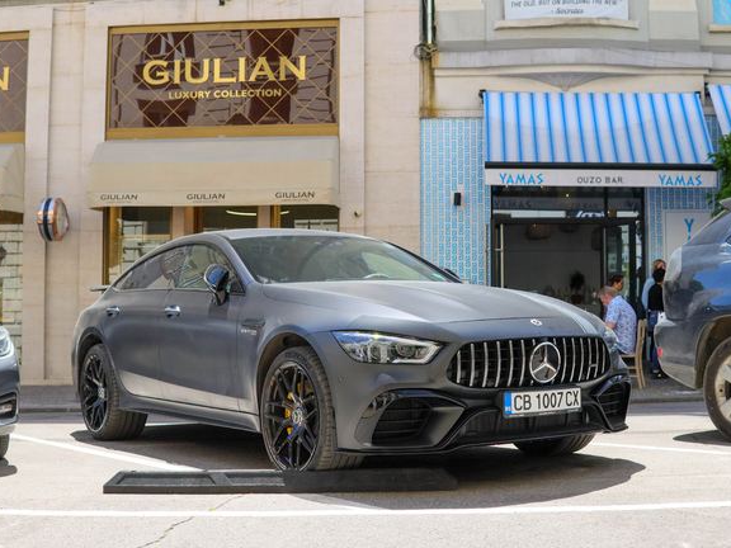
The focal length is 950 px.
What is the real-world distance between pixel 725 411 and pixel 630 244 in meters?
9.33

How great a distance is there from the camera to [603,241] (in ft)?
51.3

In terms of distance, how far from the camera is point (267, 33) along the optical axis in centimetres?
1621

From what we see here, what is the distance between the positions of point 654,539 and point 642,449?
2.70 m

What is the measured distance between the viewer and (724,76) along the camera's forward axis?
1550cm

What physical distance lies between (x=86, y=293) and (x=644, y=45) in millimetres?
10180

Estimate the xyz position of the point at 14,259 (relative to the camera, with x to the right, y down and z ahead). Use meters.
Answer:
(-6.10, -0.25, 16.57)

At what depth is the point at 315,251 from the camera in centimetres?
616

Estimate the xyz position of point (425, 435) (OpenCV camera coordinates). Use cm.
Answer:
(29, 79, 462)

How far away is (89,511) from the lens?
4459 mm

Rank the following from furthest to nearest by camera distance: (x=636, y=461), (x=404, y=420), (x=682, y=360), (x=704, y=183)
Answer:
(x=704, y=183), (x=682, y=360), (x=636, y=461), (x=404, y=420)

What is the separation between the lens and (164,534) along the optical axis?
391 centimetres

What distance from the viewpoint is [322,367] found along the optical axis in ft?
16.0

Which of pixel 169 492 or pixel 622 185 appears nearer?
pixel 169 492

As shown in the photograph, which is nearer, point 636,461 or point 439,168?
point 636,461

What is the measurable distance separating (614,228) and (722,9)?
4069 millimetres

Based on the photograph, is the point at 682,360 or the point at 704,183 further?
the point at 704,183

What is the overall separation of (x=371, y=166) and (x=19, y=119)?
638 cm

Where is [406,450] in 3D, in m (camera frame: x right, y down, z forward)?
(0.20, 0.86, 4.62)

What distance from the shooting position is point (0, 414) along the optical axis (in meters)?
5.86

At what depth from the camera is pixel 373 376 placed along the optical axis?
4625 millimetres

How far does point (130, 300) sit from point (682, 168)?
983 centimetres

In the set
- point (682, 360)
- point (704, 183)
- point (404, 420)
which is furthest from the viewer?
point (704, 183)
